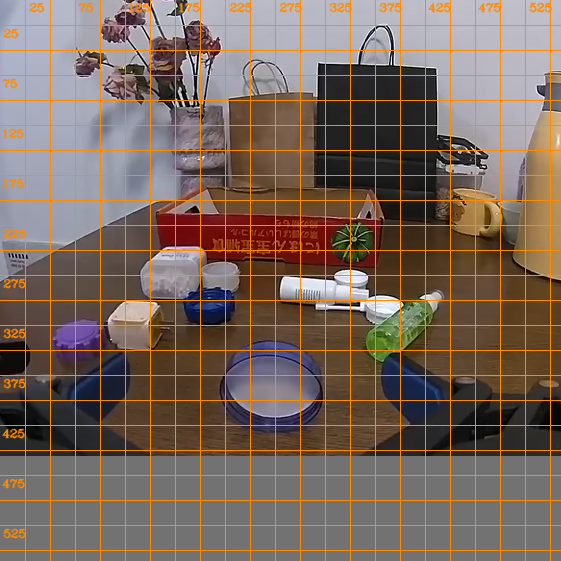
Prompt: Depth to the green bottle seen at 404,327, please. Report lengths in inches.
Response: 10.3

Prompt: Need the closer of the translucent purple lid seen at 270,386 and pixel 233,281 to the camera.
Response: translucent purple lid seen at 270,386

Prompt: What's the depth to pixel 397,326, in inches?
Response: 10.3

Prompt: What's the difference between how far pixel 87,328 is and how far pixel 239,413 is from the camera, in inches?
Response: 2.3

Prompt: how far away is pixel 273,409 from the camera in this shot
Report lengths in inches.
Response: 7.6

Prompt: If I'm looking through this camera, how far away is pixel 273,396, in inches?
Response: 7.8

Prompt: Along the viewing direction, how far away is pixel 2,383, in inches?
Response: 7.1

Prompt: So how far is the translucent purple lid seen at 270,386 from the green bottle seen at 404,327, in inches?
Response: 5.3

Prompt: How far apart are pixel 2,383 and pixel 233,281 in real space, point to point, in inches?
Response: 11.1

